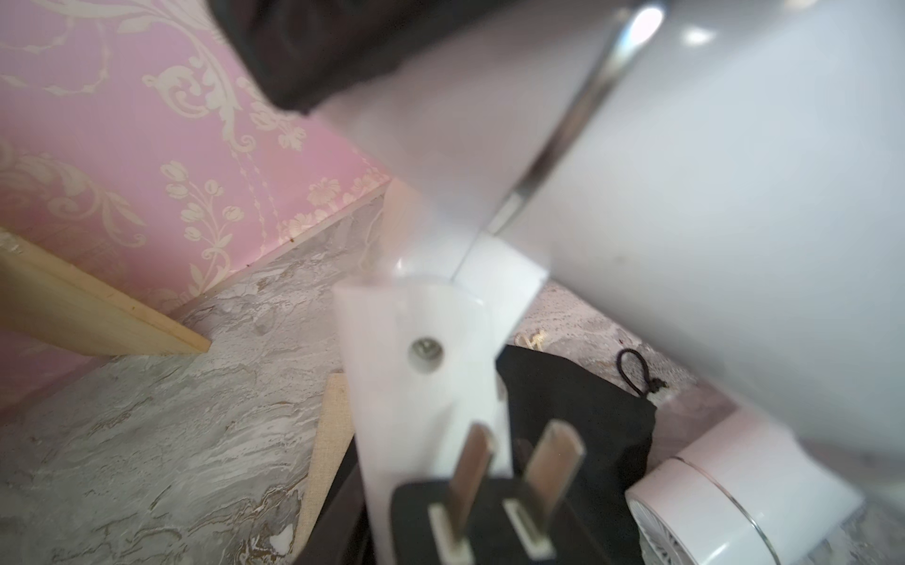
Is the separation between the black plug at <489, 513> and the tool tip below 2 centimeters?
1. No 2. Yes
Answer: 1
